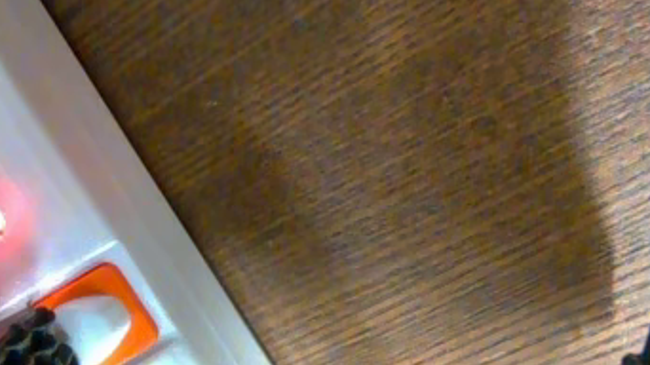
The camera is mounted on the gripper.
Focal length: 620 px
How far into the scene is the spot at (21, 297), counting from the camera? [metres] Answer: 0.101
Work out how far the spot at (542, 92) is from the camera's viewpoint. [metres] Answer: 0.097
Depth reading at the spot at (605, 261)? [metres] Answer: 0.104
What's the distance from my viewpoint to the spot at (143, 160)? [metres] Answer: 0.117
